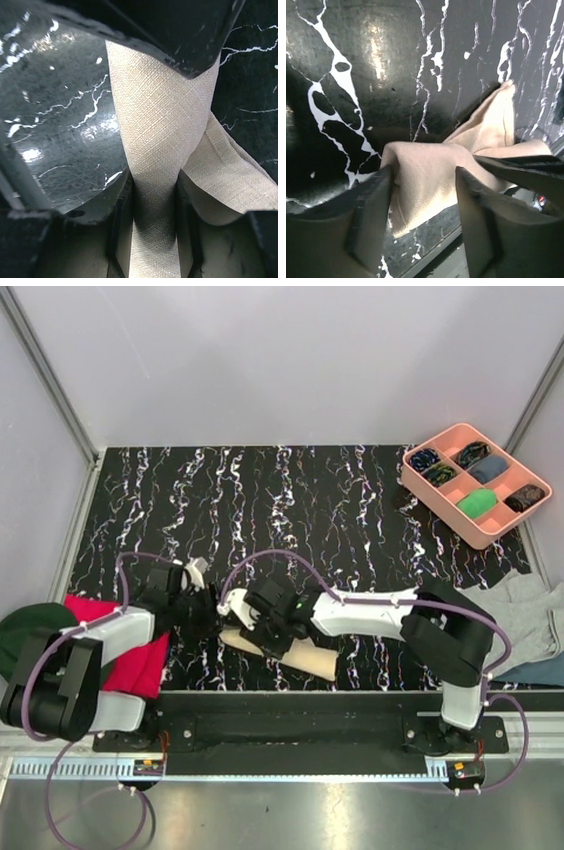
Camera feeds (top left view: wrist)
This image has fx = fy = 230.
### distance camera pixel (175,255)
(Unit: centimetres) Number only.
12.9

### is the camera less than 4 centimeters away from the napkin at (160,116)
No

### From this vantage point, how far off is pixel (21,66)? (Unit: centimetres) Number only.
14.4

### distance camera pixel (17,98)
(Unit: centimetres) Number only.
15.2

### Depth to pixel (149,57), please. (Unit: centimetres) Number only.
10.0

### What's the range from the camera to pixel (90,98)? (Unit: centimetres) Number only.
14.4

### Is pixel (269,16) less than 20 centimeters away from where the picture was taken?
Yes

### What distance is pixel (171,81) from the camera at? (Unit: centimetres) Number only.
10.3

